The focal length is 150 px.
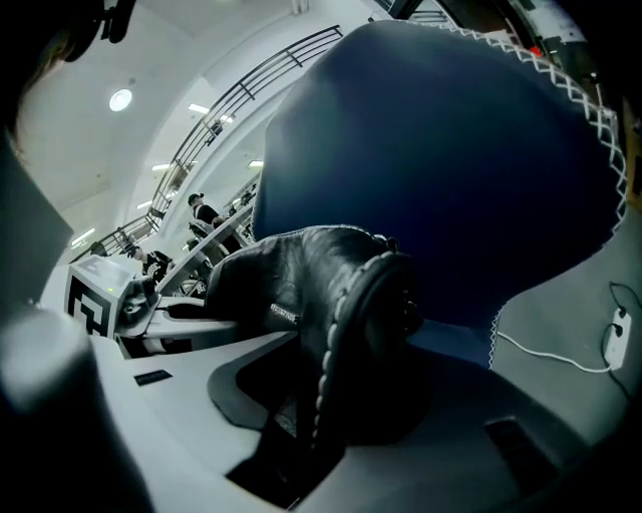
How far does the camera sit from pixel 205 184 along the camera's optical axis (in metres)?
3.265

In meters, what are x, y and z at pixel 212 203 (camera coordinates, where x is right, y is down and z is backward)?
(-3.112, -1.545, -3.648)

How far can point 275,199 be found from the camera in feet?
0.846

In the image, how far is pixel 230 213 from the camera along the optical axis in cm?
388.5

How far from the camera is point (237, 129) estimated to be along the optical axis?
8.224 ft

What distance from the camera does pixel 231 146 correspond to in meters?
2.723

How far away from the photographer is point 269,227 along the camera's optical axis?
0.293m

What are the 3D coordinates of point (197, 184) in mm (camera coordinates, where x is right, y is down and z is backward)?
(-3262, -1925, -3097)

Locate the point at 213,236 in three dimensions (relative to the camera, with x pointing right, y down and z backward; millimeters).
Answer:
(-314, -61, -385)

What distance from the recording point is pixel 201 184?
3119 millimetres

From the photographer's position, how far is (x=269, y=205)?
27.5 centimetres

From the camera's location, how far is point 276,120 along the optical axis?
183 mm
